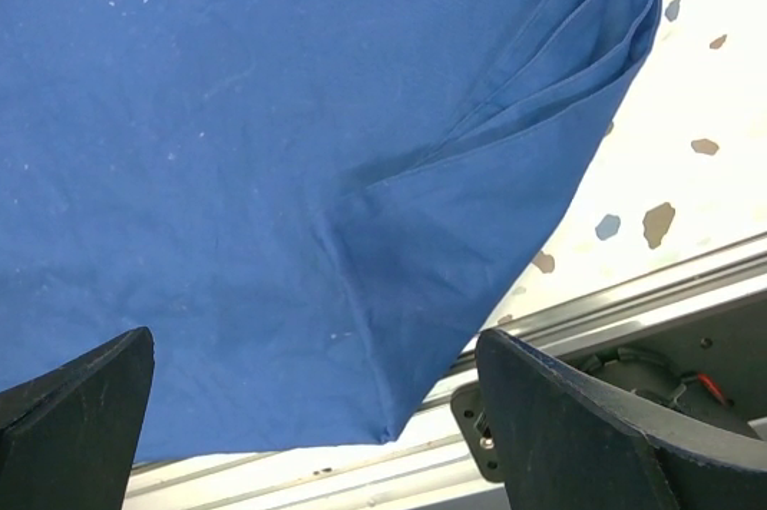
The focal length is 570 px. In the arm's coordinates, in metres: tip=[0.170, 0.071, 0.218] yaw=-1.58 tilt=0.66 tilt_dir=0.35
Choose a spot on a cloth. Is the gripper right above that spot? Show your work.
Cloth: pixel (287, 146)
Going straight down, the gripper lands at: (408, 221)
Error right in the picture: about -0.076 m
Error up in the picture: about 0.043 m
Picture right, in the arm's axes = (cos(yaw), sin(yaw)) = (cos(-1.58), sin(-1.58)) = (-0.009, -1.000)
Picture up, in the arm's axes = (-sin(yaw), cos(yaw)) = (1.000, -0.009)
Move = error right * picture right + error up * picture up = -0.076 * (-0.009, -1.000) + 0.043 * (1.000, -0.009) = (0.044, 0.076) m
New position = tip + move = (0.170, 0.071) + (0.044, 0.076) = (0.214, 0.147) m
Length of the move = sqrt(0.044^2 + 0.076^2) = 0.088 m
Lined up (within 0.02 m)? 0.088 >= 0.02, so no
